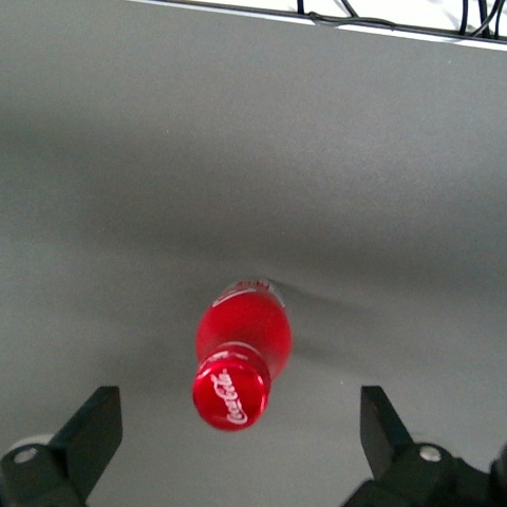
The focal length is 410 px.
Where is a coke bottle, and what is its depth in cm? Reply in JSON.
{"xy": [241, 388], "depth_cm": 13.9}
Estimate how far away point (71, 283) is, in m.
0.33
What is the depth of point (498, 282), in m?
0.32
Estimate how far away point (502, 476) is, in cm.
8.8
